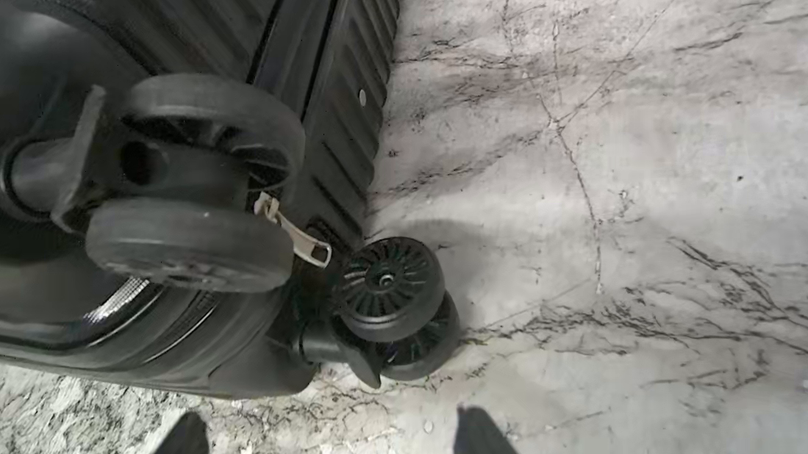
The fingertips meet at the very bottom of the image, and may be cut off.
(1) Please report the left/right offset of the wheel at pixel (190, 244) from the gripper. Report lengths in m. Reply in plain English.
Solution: Something like 0.032 m left.
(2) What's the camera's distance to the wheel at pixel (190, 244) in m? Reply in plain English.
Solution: It's roughly 0.107 m from the lens.
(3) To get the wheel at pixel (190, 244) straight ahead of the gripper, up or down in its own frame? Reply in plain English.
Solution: The gripper should go up.
